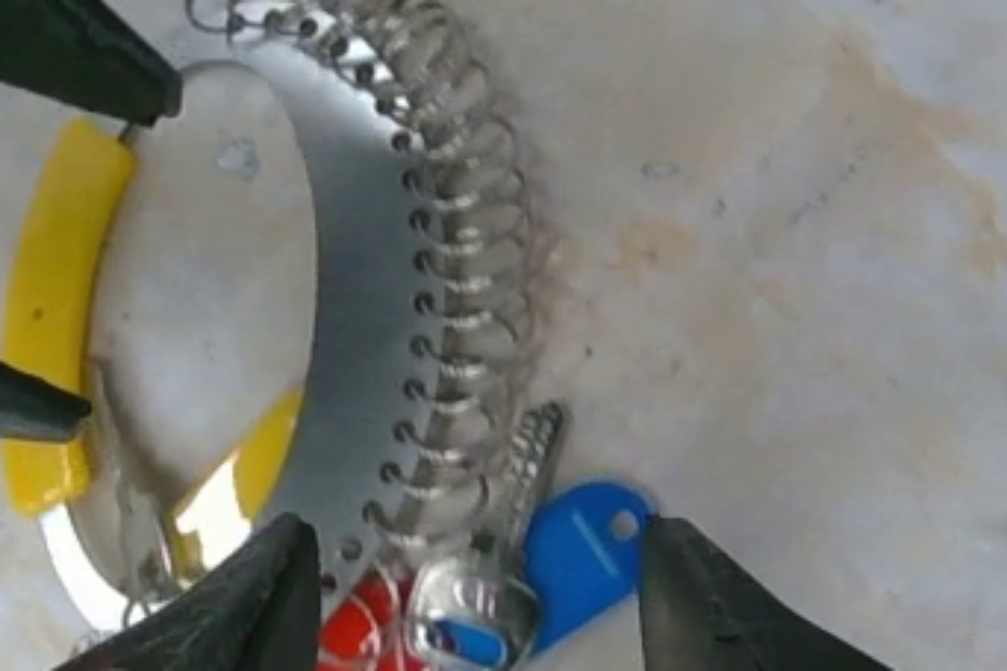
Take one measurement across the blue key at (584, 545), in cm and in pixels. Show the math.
True size ~ 2.9 cm
Opposite edges: (566, 634), (598, 481)
Size in pixels = sqrt((598 - 566)**2 + (634 - 481)**2) = 156 px
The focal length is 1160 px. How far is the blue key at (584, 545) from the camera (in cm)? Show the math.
Distance from the camera = focal length * true size / size in pixels = 1160 * 2.9 / 156 = 21.6 cm
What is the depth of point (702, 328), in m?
0.214
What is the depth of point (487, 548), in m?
0.217
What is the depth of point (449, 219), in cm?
22.4
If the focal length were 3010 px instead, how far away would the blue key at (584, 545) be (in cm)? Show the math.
Distance from the camera = focal length * true size / size in pixels = 3010 * 2.9 / 156 = 56.0 cm
